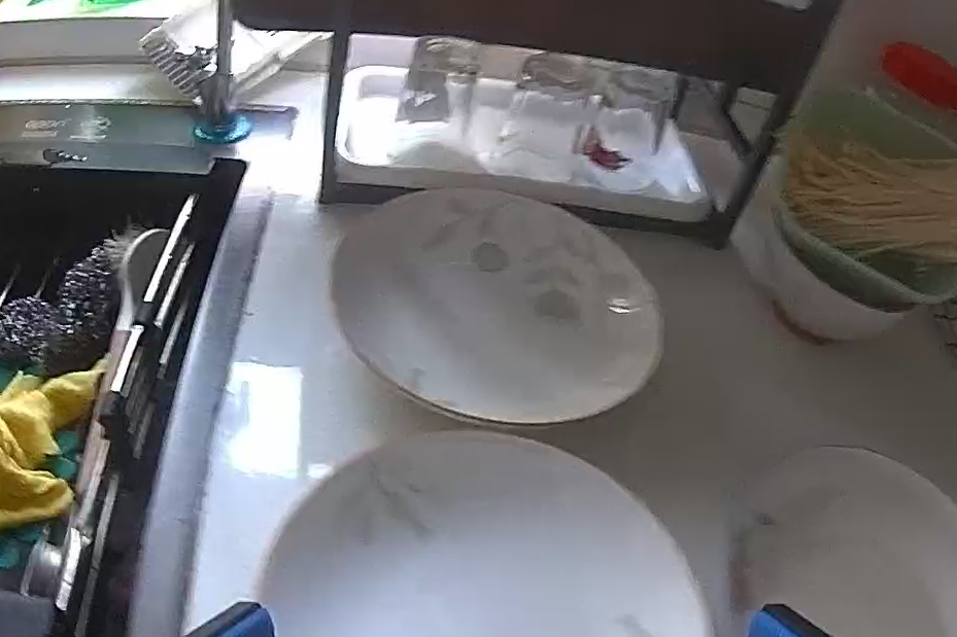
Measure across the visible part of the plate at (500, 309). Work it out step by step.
True size ~ 17.8 cm
Opposite edges: (332, 297), (661, 317)
Size in the image = sqrt((661 - 332)**2 + (317 - 297)**2) = 330 px
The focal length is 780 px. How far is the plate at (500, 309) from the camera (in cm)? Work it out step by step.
Distance = focal length * true size / size in the image = 780 * 17.8 / 330 = 42.1 cm
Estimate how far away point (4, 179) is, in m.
0.45
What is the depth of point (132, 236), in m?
0.46
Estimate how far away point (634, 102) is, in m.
0.50
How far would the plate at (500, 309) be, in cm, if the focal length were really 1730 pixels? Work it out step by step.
Distance = focal length * true size / size in the image = 1730 * 17.8 / 330 = 93.3 cm
